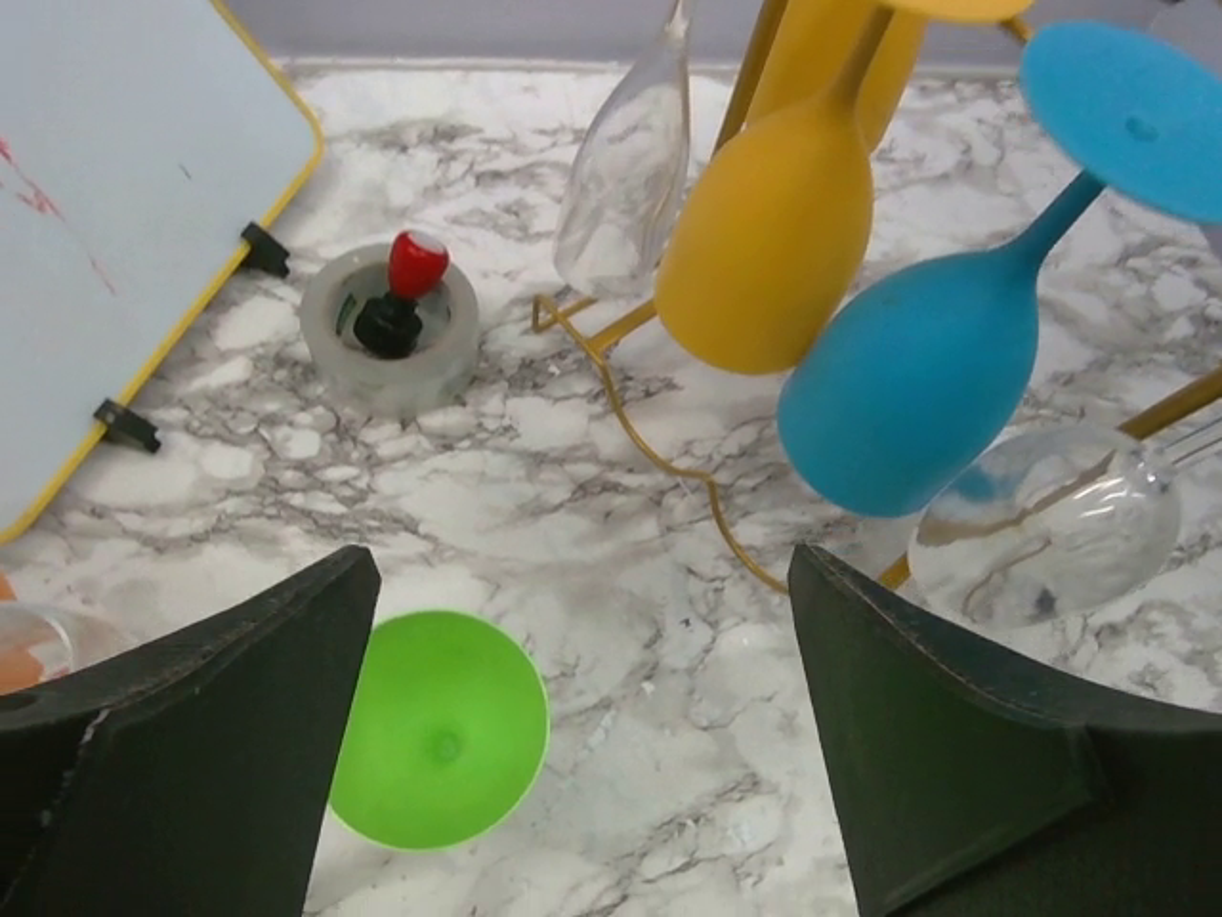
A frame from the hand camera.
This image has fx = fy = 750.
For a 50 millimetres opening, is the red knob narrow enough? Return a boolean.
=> True
